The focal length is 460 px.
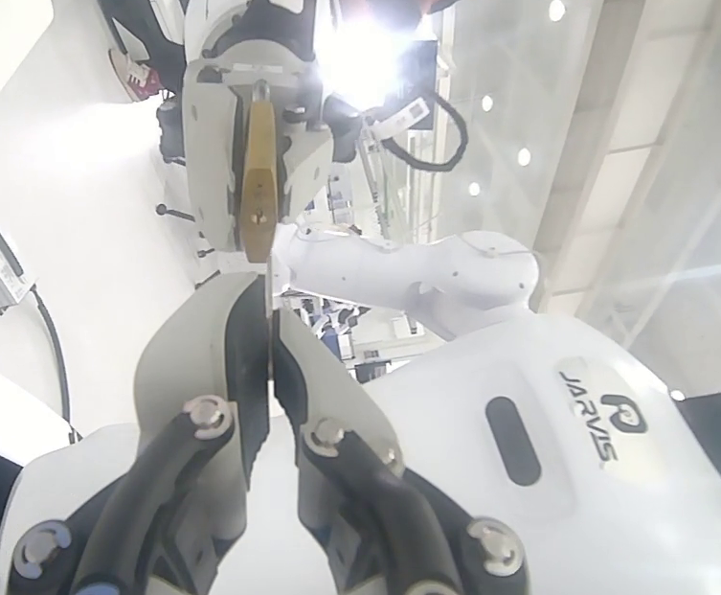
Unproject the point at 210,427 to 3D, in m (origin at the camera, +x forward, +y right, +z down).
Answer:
(0.084, -0.029, 0.025)

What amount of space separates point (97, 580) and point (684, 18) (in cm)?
549.6

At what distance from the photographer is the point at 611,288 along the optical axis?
5.734 meters

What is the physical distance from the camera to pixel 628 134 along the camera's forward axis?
4.843m

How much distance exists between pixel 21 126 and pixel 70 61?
56.2cm

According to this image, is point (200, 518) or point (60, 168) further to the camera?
point (60, 168)

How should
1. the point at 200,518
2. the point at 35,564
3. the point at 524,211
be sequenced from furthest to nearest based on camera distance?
1. the point at 524,211
2. the point at 200,518
3. the point at 35,564

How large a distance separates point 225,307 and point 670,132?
18.762ft

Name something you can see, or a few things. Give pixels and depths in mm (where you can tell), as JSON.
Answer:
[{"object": "padlock", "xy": [258, 182], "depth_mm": 143}, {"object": "thin silver key", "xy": [269, 286]}]

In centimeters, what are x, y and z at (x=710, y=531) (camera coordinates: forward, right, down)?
(33.5, 24.2, 16.1)

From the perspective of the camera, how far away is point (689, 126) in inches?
179.45

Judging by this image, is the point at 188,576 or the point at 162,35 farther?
the point at 162,35

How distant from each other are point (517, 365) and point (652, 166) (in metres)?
5.574

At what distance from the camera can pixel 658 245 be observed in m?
5.035

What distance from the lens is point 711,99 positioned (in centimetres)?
430.8

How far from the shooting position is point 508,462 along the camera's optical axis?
35.0 cm

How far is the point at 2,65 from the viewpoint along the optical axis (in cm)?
39.7

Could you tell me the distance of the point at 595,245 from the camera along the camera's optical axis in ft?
18.938
